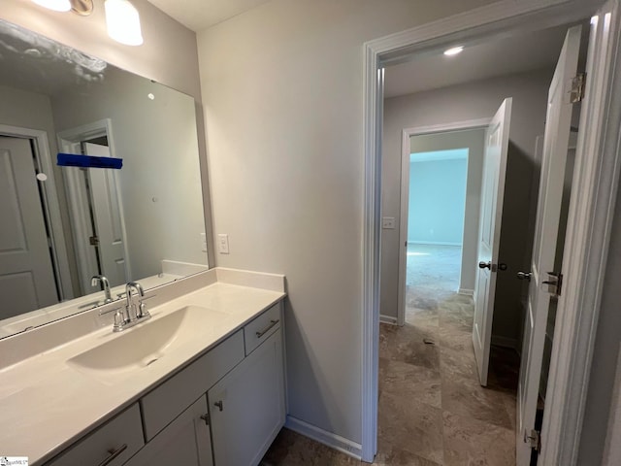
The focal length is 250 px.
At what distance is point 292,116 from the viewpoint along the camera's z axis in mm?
1301

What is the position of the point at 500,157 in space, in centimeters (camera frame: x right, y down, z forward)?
(124, -49, 165)

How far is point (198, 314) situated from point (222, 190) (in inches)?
29.1

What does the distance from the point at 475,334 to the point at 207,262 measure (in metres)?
2.29

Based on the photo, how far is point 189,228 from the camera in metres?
1.55

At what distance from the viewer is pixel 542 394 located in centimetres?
146

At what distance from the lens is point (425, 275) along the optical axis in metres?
4.46

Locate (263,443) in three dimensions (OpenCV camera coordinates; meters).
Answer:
(-0.25, 1.10, 1.32)

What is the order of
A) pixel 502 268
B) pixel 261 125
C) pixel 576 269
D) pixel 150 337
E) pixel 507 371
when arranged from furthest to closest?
1. pixel 507 371
2. pixel 502 268
3. pixel 261 125
4. pixel 150 337
5. pixel 576 269

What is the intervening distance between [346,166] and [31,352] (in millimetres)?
1455

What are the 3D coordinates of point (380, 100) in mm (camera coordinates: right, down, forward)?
(319, -600, 1142)

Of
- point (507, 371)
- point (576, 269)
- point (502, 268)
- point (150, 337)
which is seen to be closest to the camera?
point (576, 269)

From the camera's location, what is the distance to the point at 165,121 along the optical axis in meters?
1.42

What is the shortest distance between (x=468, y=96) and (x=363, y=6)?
163 cm

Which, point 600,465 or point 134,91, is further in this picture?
point 134,91

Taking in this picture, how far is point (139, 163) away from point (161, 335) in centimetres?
88

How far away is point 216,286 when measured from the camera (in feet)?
5.32

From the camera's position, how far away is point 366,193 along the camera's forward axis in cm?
118

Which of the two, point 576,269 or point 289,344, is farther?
point 289,344

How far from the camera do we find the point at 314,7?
118 centimetres

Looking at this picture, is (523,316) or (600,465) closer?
(600,465)

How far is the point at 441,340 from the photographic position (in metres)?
2.43

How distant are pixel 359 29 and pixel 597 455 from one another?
1903 millimetres
